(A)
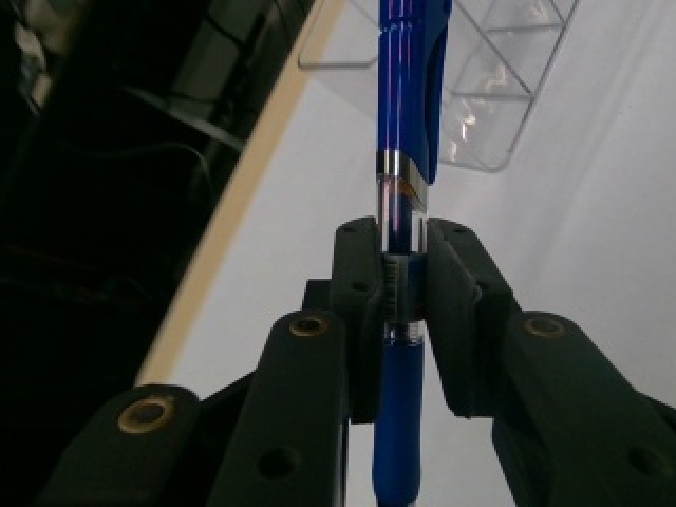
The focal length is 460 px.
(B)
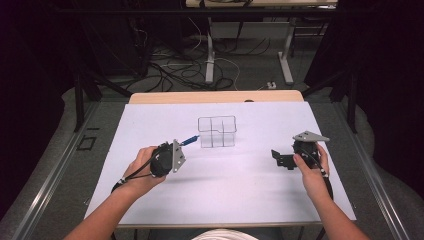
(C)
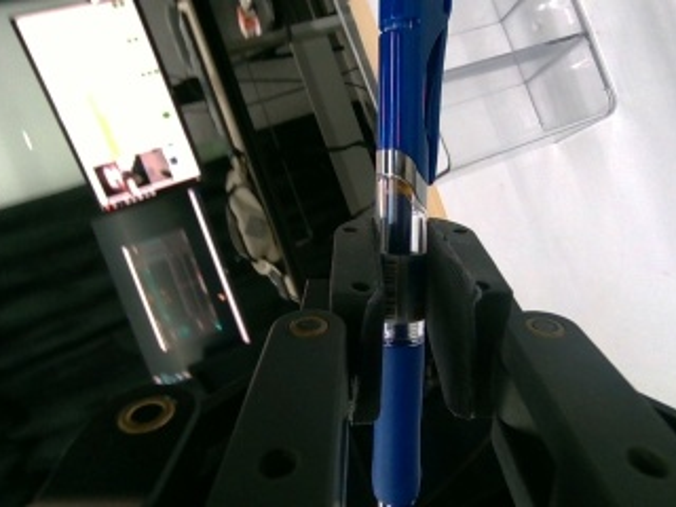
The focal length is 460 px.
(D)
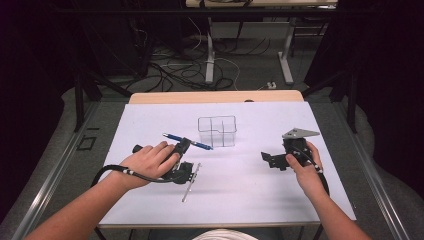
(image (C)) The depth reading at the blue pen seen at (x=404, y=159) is 9.7 cm.
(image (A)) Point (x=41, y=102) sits 104.3 cm from the camera.
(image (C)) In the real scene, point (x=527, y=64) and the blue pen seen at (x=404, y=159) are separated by 16.3 cm, point to point.
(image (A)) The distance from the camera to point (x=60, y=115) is 110.0 cm.
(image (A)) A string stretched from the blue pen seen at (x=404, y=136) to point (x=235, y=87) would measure 206.9 cm.
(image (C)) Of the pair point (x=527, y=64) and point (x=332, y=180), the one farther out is point (x=332, y=180).
